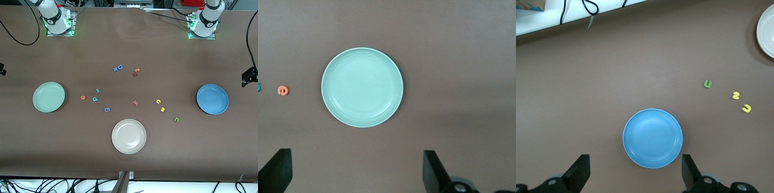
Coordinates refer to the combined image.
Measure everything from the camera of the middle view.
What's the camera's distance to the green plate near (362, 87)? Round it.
Around 22 in
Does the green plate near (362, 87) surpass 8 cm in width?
Yep
